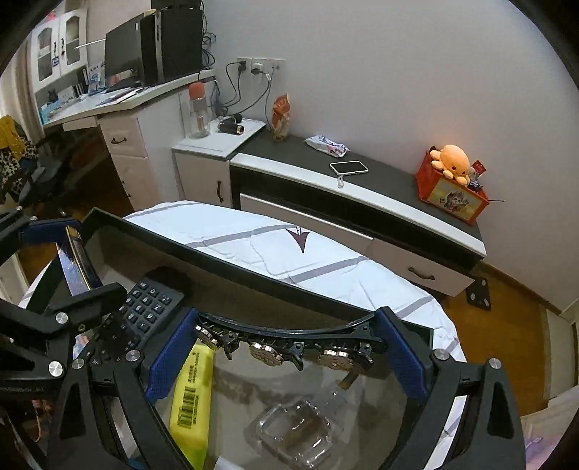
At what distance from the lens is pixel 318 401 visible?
124 mm

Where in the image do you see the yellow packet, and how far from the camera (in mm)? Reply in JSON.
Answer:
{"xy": [192, 401], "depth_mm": 105}

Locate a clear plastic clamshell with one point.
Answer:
[300, 430]

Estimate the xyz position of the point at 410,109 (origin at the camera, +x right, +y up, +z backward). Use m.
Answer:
(0.532, 0.585, -0.701)

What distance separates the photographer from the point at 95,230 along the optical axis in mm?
145

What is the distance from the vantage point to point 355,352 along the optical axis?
0.287 feet

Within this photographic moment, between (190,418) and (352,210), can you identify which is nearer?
(190,418)

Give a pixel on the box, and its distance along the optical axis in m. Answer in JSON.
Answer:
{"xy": [241, 278], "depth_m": 0.127}

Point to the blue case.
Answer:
[76,260]

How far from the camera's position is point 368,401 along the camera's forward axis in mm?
124

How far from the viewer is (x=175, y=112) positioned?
29.17 inches

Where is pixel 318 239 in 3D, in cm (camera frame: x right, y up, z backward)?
(3.3, 0.8, -21.8)

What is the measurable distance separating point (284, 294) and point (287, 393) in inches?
2.81

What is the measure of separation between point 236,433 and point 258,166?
32.29 inches

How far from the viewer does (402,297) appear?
0.182 m

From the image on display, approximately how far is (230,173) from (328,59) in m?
0.653

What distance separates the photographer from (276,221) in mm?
228

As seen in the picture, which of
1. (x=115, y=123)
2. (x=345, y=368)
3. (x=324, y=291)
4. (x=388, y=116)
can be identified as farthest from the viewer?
(x=388, y=116)

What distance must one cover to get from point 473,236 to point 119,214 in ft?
6.249

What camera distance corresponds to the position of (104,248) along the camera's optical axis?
0.160 meters

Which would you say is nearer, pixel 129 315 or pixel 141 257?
pixel 129 315
